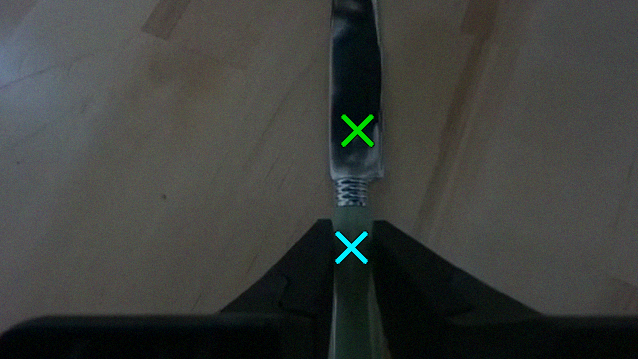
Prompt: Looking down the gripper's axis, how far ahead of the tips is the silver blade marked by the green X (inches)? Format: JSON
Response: {"estimate_in": 0.7}

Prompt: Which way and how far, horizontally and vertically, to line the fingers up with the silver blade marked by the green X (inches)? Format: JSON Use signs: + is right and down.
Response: {"right_in": 0.1, "down_in": -1.0}

